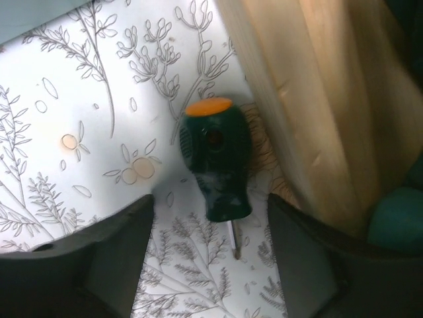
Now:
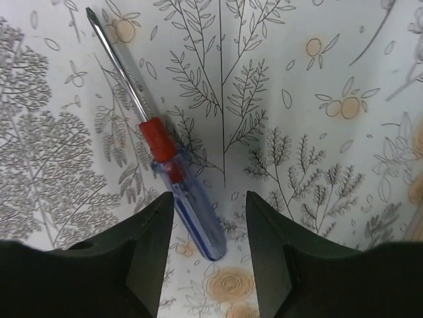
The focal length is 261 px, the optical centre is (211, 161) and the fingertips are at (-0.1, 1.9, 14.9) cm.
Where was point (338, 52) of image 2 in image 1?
[92, 133]
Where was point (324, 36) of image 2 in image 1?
[70, 129]
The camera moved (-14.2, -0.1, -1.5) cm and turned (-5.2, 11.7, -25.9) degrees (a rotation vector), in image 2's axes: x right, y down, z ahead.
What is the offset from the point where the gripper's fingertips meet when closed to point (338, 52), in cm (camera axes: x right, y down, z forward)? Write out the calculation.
In image 1: (92, 133)
Lens distortion: small
Without the rotation = (92, 133) rotated by (5.2, -11.7, 25.9) degrees = (53, 35)
Shift in x = 53 - 338 = -285 px
Pixels from centre = 53 - 211 = -158 px
Depth = (focal length * move right - pixels from centre * move ahead) / shift = (261 * (-14.2) - (-158) * (-1.5)) / (-285) = (-3706.2 - 237) / (-285) = -3943.2 / (-285) = 13.8 cm
Right of the camera = (x - centre x) * depth / focal length = (338 - 211) * 13.8 / 261 = 6.7 cm
Down from the camera = (y - centre y) * depth / focal length = (52 - 161) * 13.8 / 261 = -5.8 cm
Offset = (right, down, depth) - fingertips = (6.7, -5.8, 13.8) - (-0.1, 1.9, 14.9) = (6.8, -7.7, -1.1) cm
Between the fingers? no
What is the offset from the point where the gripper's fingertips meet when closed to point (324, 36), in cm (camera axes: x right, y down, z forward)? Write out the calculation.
In image 1: (70, 129)
Lens distortion: small
Without the rotation = (70, 129) rotated by (5.2, -11.7, 25.9) degrees = (29, 17)
Shift in x = 29 - 324 = -295 px
Pixels from centre = 29 - 211 = -182 px
Depth = (focal length * move right - pixels from centre * move ahead) / shift = (261 * (-14.2) - (-182) * (-1.5)) / (-295) = (-3706.2 - 273) / (-295) = -3979.2 / (-295) = 13.5 cm
Right of the camera = (x - centre x) * depth / focal length = (324 - 211) * 13.5 / 261 = 5.8 cm
Down from the camera = (y - centre y) * depth / focal length = (36 - 161) * 13.5 / 261 = -6.5 cm
Offset = (right, down, depth) - fingertips = (5.8, -6.5, 13.5) - (-0.1, 1.9, 14.9) = (5.9, -8.4, -1.4) cm
Between the fingers? no
